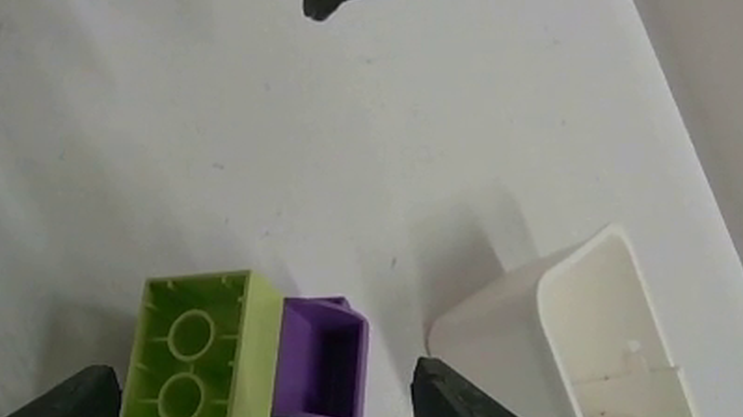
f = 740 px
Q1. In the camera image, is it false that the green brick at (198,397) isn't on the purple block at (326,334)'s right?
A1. No.

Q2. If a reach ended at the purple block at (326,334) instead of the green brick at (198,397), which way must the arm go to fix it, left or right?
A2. Left.

